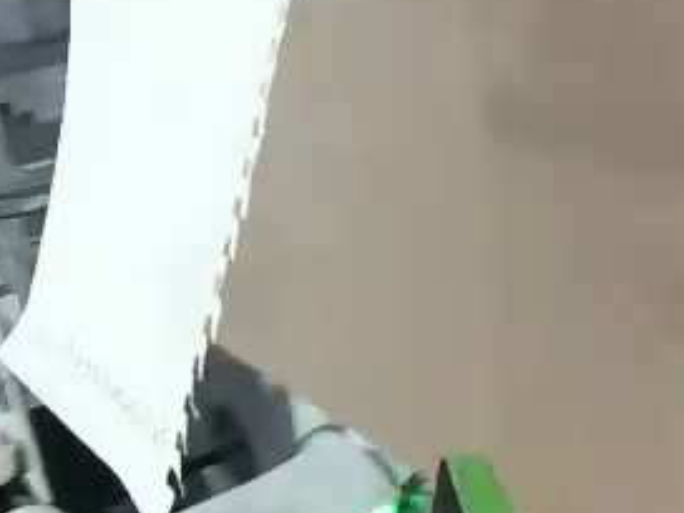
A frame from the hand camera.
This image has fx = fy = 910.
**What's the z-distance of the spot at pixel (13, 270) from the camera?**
Looks like 2423 millimeters.

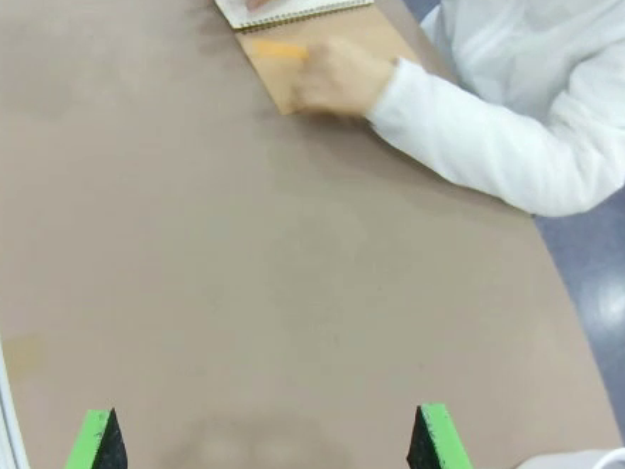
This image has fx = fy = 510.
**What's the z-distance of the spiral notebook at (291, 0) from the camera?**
Looks like 656 millimeters.

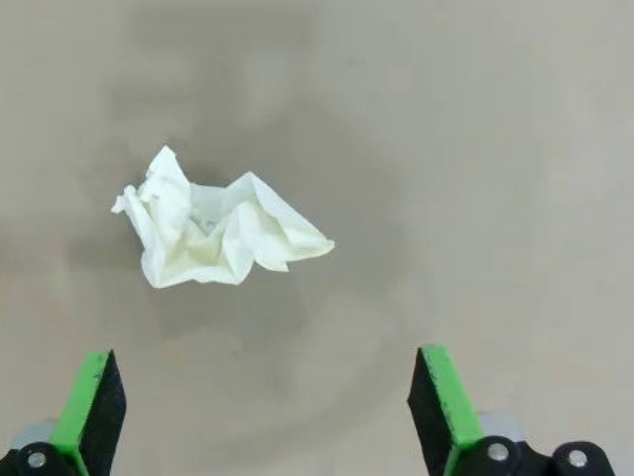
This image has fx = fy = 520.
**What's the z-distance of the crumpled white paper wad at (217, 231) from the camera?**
Looks like 216 millimeters.

